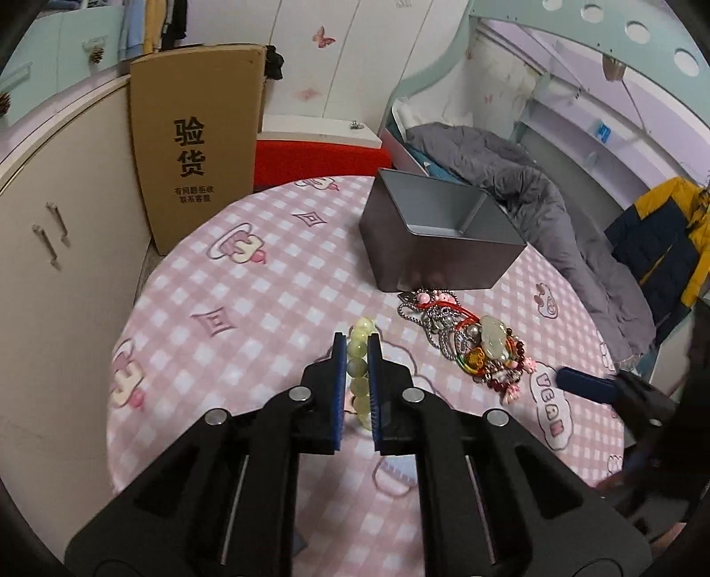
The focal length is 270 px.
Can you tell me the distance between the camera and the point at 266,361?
16.9cm

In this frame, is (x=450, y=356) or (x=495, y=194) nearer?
(x=450, y=356)

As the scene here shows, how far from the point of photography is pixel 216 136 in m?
0.720

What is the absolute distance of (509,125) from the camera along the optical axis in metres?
1.727

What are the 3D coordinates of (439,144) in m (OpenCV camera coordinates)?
(0.424, -0.671, 1.259)

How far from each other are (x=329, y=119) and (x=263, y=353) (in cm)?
156.4

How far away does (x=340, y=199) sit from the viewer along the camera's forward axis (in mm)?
310

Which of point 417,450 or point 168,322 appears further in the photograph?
point 168,322

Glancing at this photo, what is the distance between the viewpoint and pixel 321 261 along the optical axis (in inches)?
9.51

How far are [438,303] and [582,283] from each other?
735mm

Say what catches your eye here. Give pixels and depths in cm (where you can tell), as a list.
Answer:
- pink checked tablecloth [249, 293]: 20.0 cm
- cream cabinet [53, 249]
- grey quilt [533, 195]: 97.8 cm
- open grey metal box [439, 240]: 19.8 cm
- tall cardboard box [195, 147]: 71.4 cm
- pale green bead bracelet [357, 369]

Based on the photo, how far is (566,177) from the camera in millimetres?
1452

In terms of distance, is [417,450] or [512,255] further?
[512,255]

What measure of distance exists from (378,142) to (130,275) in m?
1.311

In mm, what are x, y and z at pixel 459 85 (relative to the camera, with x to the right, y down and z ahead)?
(678, -1249, 1413)

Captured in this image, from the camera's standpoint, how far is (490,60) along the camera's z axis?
1.264 m

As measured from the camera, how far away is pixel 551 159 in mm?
1546

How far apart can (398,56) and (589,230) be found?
1409mm
